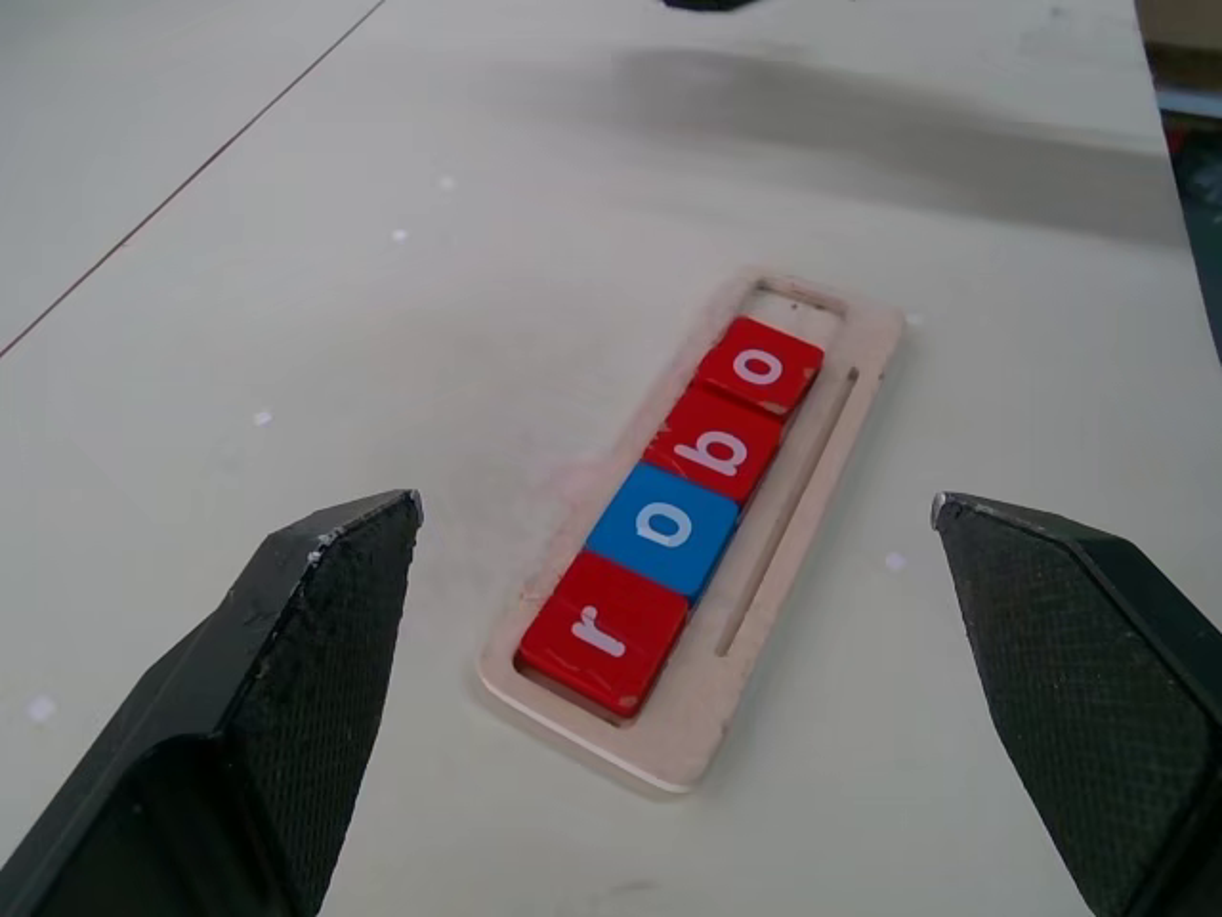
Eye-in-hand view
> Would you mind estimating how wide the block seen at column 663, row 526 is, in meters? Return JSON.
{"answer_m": 0.031}
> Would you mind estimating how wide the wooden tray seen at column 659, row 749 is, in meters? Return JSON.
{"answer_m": 0.058}
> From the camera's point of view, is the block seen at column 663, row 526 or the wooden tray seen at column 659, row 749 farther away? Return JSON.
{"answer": "block"}
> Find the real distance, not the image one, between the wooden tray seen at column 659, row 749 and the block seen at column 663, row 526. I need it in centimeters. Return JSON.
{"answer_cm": 5.5}
